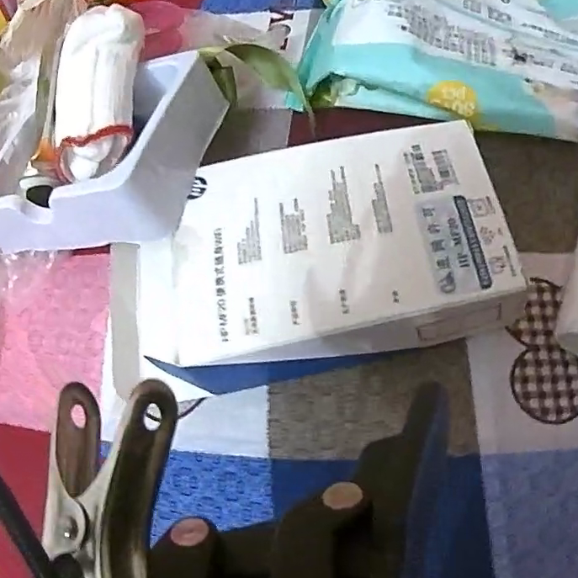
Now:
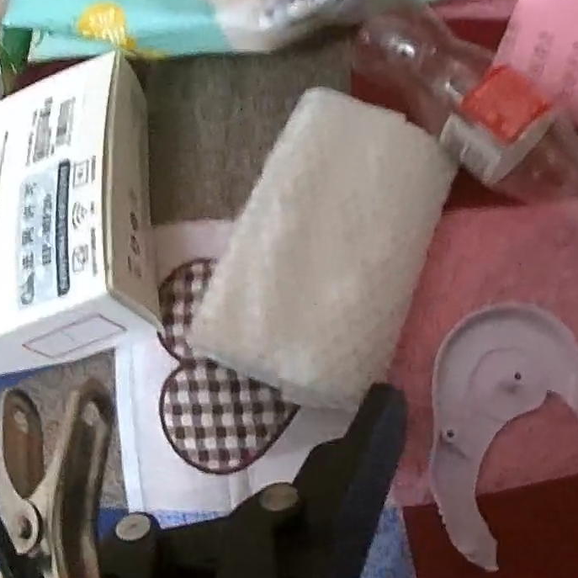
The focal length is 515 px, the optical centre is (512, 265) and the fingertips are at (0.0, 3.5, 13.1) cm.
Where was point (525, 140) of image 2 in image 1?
out of view
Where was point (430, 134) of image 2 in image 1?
out of view
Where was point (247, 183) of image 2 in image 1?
[562, 229]
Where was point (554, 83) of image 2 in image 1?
out of view
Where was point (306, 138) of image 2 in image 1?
out of view
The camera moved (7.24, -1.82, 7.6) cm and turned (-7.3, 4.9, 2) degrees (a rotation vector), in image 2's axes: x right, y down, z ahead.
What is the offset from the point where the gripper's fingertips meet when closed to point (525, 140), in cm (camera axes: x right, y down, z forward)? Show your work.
Same point in image 1: out of view, so can't triangulate
Estimated depth ≈ 12.8 cm
Right of the camera = (x - centre x) · depth / focal length = (525 - 512) · 12.8 / 515 = 0.3 cm
Down from the camera = (y - centre y) · depth / focal length = (140 - 265) · 12.8 / 515 = -3.1 cm
Offset = (right, down, depth) - fingertips = (0.3, -3.1, 12.8) - (0.0, 3.5, 13.1) = (0.3, -6.6, -0.3) cm
Between the fingers? no
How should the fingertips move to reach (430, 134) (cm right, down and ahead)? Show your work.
Same point in image 1: out of view, so can't triangulate
Estimated depth ≈ 13.2 cm
Right of the camera ≈ -2.2 cm
Down from the camera ≈ -3.5 cm
Offset = (right, down, depth) - fingertips = (-2.2, -3.5, 13.2) - (0.0, 3.5, 13.1) = (-2.2, -7.0, 0.1) cm
Between the fingers? no
